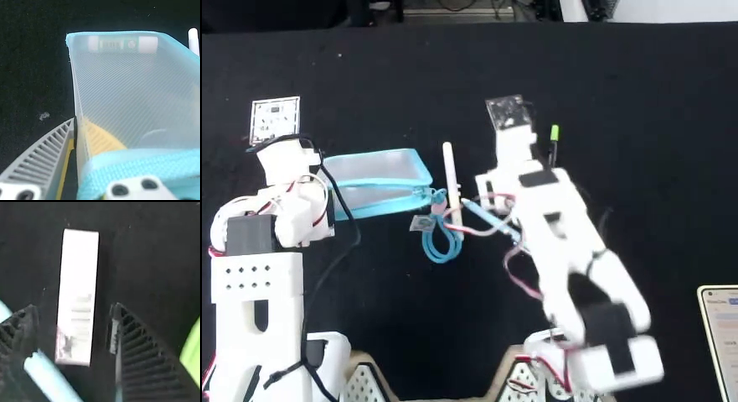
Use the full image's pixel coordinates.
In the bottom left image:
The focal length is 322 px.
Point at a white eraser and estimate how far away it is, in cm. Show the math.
Position in the image: (78, 286)
Opposite edges: (73, 364), (82, 230)
Size in pixels = √((82 − 73)² + (364 − 230)²) = 134 px
Physical size ≈ 6.5 cm
Depth = focal length × physical size ÷ size in pixels = 322 × 6.5 ÷ 134 = 15.6 cm
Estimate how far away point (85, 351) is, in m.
0.157
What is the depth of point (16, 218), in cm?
16.4
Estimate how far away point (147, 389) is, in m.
0.089
